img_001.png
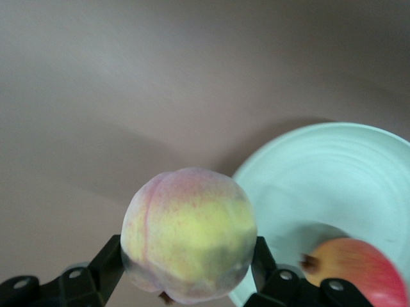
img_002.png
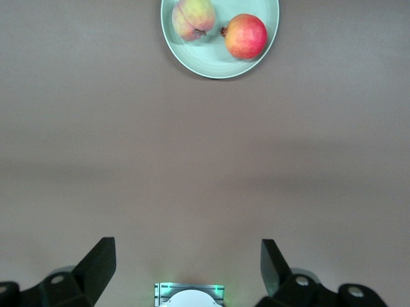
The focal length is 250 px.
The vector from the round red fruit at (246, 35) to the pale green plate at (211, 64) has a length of 10.1 centimetres.
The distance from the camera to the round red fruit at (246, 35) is 43.1 centimetres.
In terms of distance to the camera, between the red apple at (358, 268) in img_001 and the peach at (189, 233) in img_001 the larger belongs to the red apple.
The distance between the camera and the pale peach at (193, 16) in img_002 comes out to 43.1 centimetres.
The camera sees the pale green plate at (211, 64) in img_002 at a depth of 50.9 centimetres.
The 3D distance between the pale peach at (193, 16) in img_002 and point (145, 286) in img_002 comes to 65.4 centimetres.
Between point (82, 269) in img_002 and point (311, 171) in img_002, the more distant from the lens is point (311, 171) in img_002.
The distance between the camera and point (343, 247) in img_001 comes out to 23.1 centimetres.
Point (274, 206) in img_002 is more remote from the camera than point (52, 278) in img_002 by 48.7 centimetres.
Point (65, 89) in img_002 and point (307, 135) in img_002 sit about 53.5 centimetres from each other.
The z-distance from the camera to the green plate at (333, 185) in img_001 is 25.3 centimetres.
